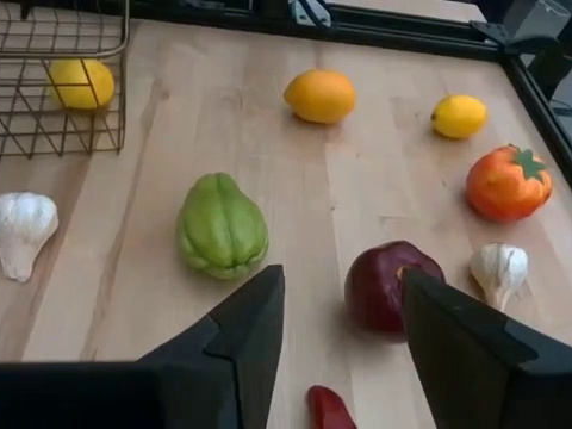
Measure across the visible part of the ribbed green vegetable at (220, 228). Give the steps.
Real size ≈ 6.8 cm
Opposite edges: (185, 260), (252, 201)
Size in pixels = √((252 − 185)² + (260 − 201)²) = 89 px
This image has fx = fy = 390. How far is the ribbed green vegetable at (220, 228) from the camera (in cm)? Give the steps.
Distance from the camera = focal length × real size ÷ size in pixels = 390 × 6.8 ÷ 89 = 29.8 cm
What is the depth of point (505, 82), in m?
0.587
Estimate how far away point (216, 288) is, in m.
0.319
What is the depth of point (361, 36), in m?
0.570
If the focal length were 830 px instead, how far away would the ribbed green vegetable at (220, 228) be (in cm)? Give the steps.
Distance from the camera = focal length × real size ÷ size in pixels = 830 × 6.8 ÷ 89 = 63.4 cm
